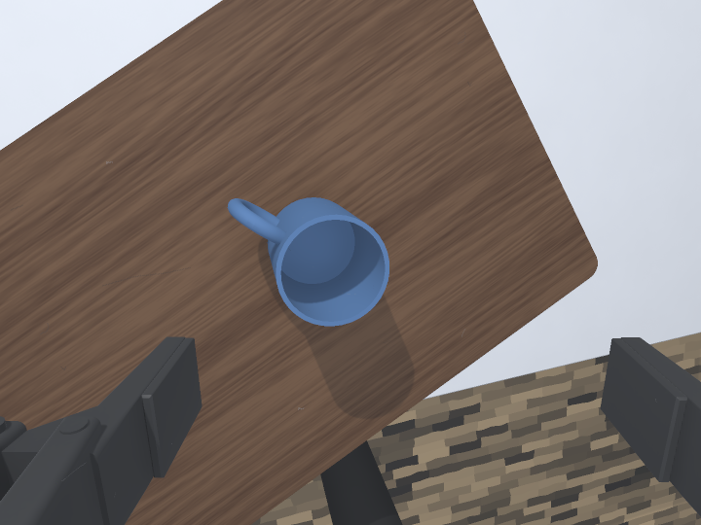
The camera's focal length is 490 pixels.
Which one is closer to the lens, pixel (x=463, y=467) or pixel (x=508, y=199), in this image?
Pixel (x=508, y=199) sits closer.

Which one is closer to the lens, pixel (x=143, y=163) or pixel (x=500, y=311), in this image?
Pixel (x=143, y=163) sits closer.

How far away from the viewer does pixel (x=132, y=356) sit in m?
Roughly 0.367 metres.

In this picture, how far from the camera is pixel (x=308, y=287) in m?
Approximately 0.370 metres.

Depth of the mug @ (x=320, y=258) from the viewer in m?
Around 0.377 metres.

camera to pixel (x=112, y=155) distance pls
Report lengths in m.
0.331 metres from the camera.

